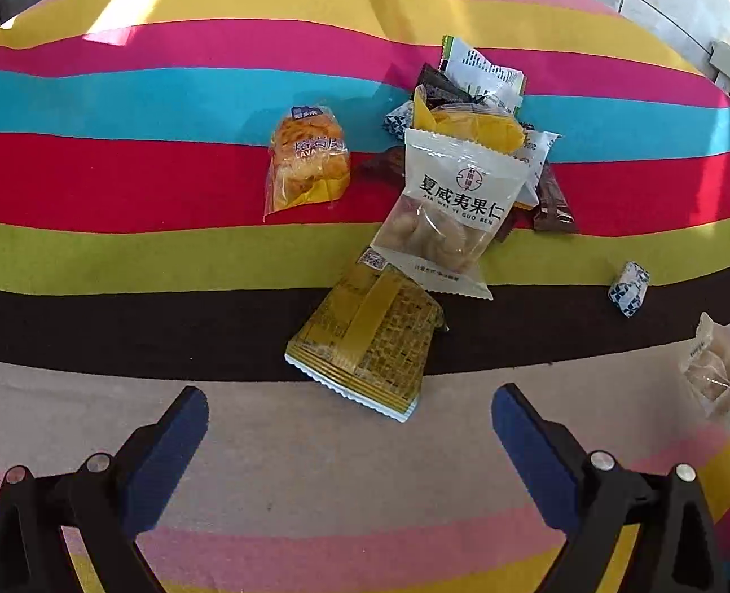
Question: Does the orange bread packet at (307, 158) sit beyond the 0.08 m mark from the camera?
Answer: yes

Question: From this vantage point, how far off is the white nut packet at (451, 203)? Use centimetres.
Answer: The white nut packet at (451, 203) sits about 15.8 cm away.

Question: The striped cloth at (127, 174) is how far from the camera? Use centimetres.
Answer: Roughly 16.8 cm from the viewpoint.

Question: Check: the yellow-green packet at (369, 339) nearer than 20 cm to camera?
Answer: yes

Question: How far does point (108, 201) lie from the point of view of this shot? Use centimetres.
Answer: Somewhere near 16.2 cm.

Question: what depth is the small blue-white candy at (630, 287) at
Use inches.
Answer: 6.3 in or so.

